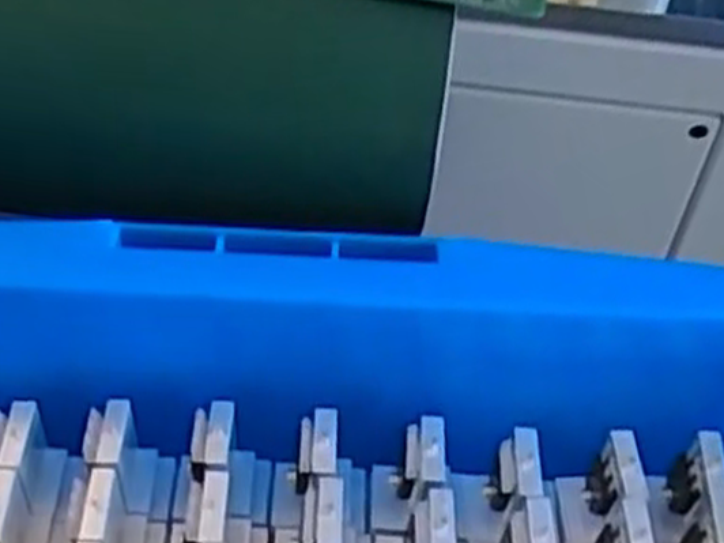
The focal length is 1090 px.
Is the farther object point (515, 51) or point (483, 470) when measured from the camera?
point (515, 51)

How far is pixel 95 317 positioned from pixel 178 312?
27 millimetres

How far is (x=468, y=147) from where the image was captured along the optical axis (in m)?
0.63

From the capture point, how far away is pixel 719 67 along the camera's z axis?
568 mm

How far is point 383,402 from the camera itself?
36.4 centimetres

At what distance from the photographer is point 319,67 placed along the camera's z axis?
379 mm

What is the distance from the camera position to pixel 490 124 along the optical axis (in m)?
0.61

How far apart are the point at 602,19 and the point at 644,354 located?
244 millimetres

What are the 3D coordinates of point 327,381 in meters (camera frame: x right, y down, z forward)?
(-0.012, 0.036, 0.358)

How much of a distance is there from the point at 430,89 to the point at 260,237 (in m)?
0.08

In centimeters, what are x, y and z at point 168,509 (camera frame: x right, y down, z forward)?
(-6.6, 8.1, 37.1)

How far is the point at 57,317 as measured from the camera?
34.8 centimetres

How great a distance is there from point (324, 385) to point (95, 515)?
0.08m

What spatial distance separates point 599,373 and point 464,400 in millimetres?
45

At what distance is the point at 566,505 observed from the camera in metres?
0.39

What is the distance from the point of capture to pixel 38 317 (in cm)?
34.8

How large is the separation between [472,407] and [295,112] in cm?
12.2

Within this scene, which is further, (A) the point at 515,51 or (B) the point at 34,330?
(A) the point at 515,51

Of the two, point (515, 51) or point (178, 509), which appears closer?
point (178, 509)

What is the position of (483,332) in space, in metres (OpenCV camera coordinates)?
(0.039, 0.020, 0.355)

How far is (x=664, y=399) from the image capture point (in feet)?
1.23
